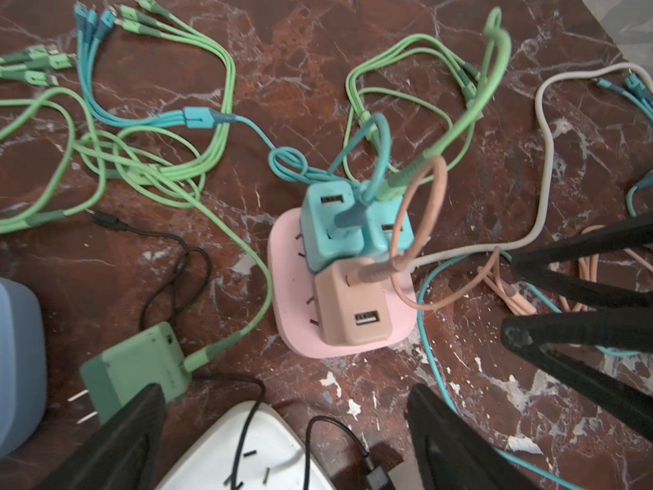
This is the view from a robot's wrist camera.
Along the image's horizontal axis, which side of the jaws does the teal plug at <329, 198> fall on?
right
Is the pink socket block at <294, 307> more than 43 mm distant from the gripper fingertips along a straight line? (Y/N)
Y
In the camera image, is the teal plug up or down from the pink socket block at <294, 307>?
up
